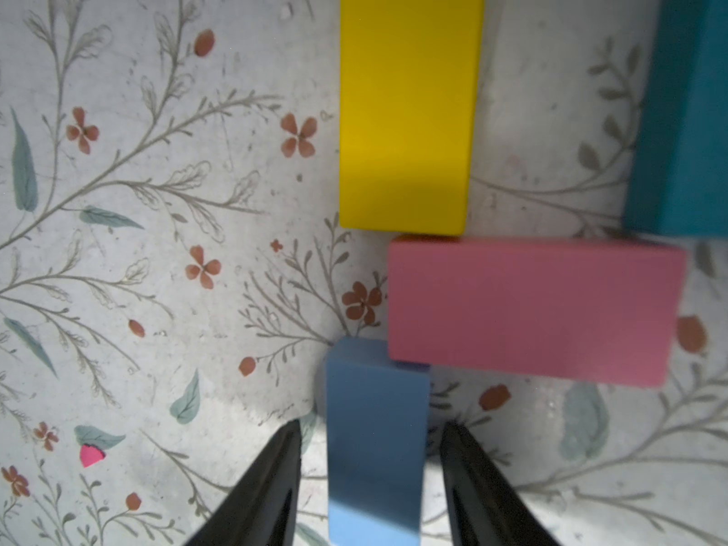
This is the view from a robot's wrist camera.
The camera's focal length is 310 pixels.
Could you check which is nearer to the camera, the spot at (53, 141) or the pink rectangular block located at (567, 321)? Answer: the pink rectangular block located at (567, 321)
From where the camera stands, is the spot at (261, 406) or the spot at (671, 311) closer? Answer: the spot at (671, 311)
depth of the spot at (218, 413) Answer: roughly 0.121 m
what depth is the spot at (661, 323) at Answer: roughly 0.060 m
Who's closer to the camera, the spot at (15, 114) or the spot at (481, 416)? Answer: the spot at (481, 416)
